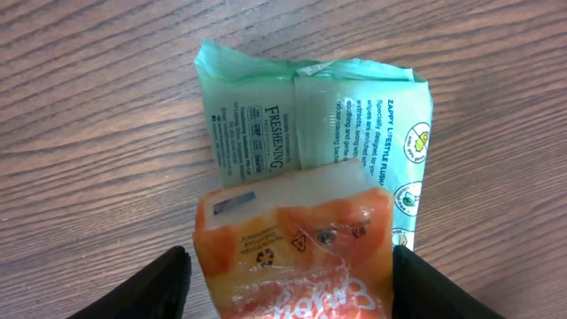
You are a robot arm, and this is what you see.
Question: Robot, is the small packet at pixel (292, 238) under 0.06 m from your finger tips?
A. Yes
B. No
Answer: A

